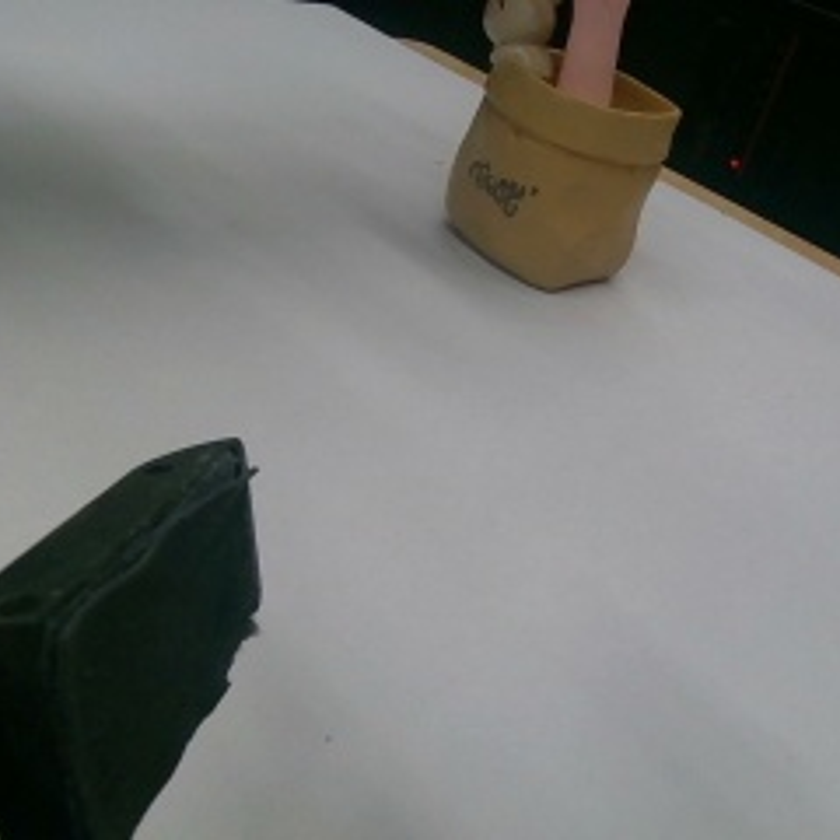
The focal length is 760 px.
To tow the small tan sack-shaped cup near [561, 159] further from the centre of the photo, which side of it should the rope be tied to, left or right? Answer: right
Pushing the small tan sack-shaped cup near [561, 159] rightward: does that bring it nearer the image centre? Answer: no
